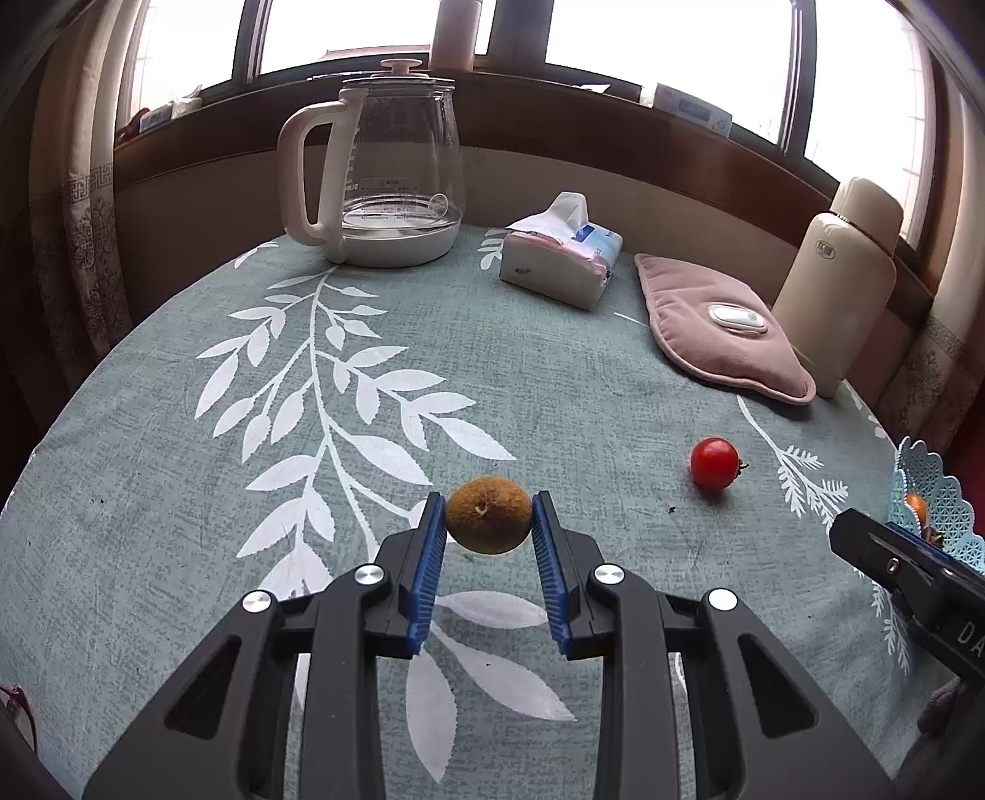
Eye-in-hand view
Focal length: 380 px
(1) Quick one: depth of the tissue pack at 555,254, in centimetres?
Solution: 30 centimetres, roughly.
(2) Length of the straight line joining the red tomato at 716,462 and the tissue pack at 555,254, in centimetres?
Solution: Around 21 centimetres.
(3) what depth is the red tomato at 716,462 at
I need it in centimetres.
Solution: It's about 17 centimetres away.
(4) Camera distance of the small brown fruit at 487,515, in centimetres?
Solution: Maybe 11 centimetres.
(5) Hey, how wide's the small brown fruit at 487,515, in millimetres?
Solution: It's about 26 millimetres across.
